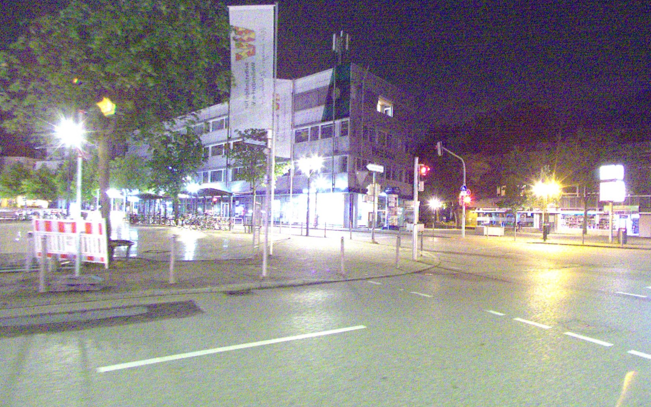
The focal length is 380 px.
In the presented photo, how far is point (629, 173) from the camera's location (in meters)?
39.5

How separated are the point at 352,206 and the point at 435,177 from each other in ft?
48.5

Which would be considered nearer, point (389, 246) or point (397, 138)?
point (389, 246)

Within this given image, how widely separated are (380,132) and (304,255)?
3409cm

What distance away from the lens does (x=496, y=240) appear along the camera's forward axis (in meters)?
23.2

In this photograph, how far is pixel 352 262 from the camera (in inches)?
435

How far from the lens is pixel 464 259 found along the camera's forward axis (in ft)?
43.4

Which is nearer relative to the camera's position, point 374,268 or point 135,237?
point 374,268

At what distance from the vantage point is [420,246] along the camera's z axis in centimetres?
1803

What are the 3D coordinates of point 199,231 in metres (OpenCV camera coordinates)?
(-6.75, 1.46, 20.04)

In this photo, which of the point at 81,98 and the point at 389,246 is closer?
the point at 81,98

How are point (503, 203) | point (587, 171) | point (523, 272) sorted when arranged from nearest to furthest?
point (523, 272), point (587, 171), point (503, 203)

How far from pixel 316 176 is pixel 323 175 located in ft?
3.65

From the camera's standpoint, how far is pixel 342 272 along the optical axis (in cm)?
929

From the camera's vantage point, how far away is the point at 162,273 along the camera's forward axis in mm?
7883

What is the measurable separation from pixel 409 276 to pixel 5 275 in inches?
327

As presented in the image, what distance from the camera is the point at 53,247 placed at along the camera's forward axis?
866 centimetres

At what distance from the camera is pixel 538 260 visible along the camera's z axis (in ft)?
43.6

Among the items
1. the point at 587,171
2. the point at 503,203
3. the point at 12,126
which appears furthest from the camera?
the point at 503,203

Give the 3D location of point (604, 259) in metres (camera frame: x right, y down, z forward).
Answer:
(10.52, 2.03, 14.67)

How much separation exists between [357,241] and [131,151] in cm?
2884

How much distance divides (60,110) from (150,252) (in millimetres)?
4339

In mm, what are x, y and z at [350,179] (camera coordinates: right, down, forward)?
(2540, -2252, 38424)
